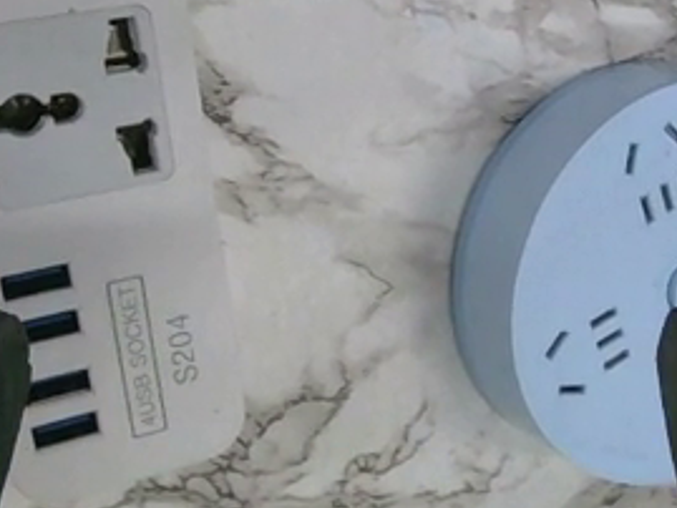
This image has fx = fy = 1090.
Question: The round blue socket seen at 655,265 is it farther from camera than the white power strip seen at 51,61?
Answer: Yes

Question: The spot at 172,303 is it farther from camera than the spot at 308,197?
Answer: No

Question: The spot at 424,280 is it farther from camera than the spot at 16,21?
Answer: Yes

Question: The spot at 665,282 is it farther from camera than the spot at 109,333?
Answer: Yes

Question: Looking at this photo, what's the depth of the spot at 376,202? Tell me briefly.
Answer: About 27cm from the camera.

Question: Give the 3D distance separating the white power strip seen at 51,61 and the round blue socket seen at 655,265. Answer in a sentence.
Answer: It's about 15cm.

